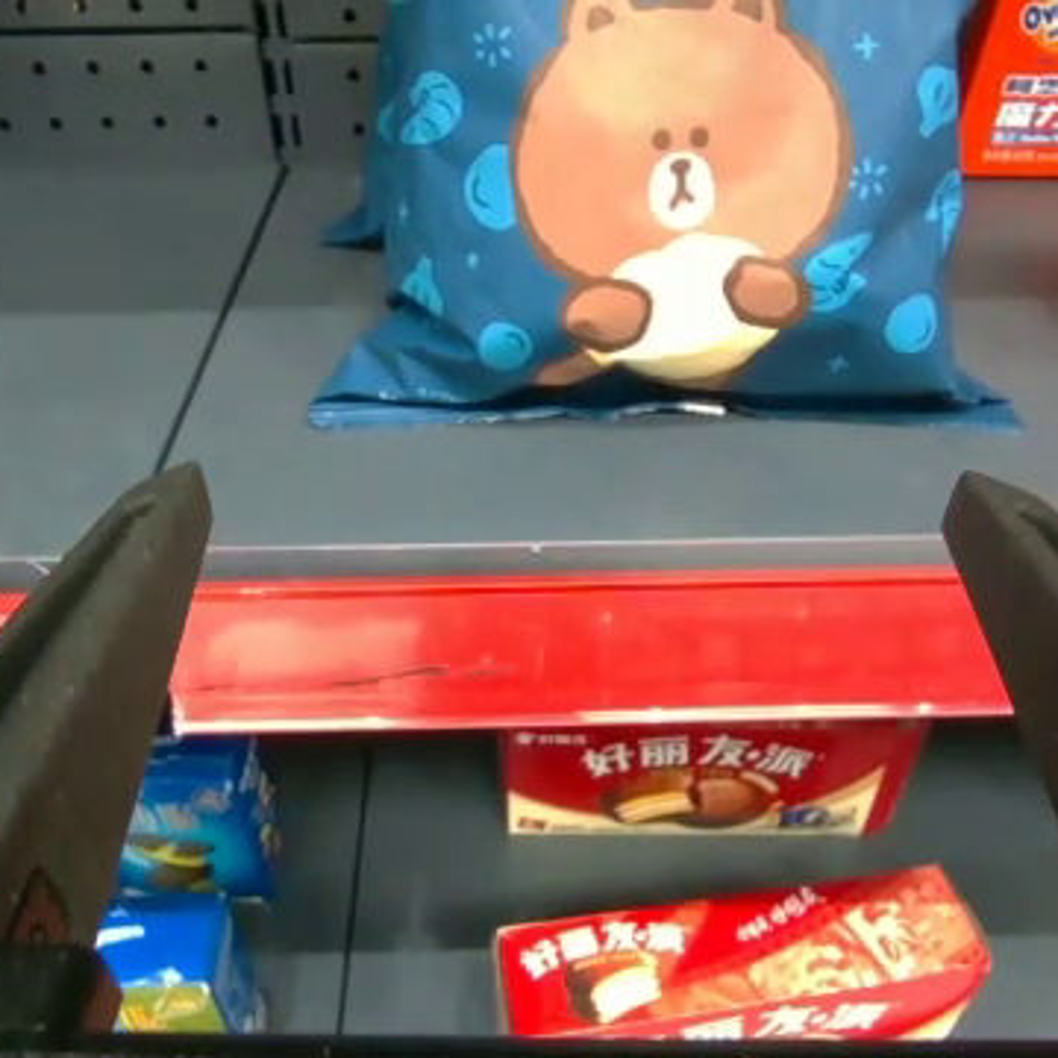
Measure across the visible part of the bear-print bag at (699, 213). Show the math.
Real size ≈ 16.3 cm
Edges: (380, 213), (959, 213)
Apparent size = 959 − 380 = 579 px
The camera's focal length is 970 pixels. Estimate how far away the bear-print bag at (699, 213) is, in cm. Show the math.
Distance from the camera = focal length × real size ÷ apparent size = 970 × 16.3 ÷ 579 = 27.3 cm
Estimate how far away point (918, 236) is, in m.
0.26
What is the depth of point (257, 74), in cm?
46.3
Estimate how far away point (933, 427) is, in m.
0.29
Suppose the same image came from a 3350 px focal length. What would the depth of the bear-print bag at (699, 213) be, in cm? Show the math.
Distance from the camera = focal length × real size ÷ apparent size = 3350 × 16.3 ÷ 579 = 94.3 cm
